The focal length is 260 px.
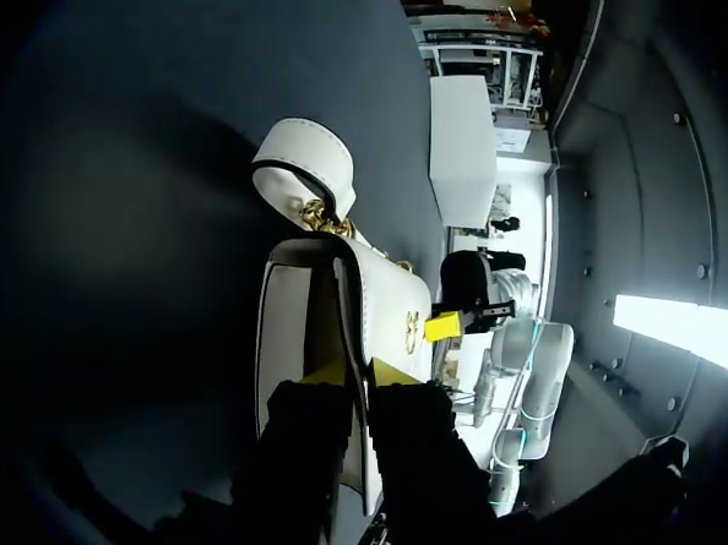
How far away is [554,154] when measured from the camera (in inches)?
157.09

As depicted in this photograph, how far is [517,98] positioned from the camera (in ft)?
9.065

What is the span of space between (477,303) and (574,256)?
202.90 inches

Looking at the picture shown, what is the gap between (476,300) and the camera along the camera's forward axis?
12.86 inches

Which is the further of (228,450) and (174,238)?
(228,450)

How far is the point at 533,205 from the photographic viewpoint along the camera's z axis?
481.4cm

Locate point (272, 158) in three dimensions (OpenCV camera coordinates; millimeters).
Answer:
(-32, -40, 81)

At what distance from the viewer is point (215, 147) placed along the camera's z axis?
81 mm

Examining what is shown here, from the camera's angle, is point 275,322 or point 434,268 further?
point 434,268

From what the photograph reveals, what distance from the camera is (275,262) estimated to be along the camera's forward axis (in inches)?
4.61

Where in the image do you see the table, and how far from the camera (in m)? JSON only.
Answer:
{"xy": [150, 161], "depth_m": 0.057}

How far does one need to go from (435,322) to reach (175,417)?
24.5 cm

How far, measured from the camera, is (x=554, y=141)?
3.825 m

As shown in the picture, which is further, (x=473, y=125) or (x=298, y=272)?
(x=473, y=125)

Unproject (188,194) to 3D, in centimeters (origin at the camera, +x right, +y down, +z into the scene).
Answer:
(-6.3, -2.8, 7.5)

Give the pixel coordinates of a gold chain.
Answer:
(322, 222)

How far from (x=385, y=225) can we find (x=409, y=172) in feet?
0.460

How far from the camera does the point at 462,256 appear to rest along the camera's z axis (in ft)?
1.142

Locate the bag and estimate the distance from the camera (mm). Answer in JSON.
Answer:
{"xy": [295, 331], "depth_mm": 115}

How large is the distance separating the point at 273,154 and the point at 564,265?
18.505ft
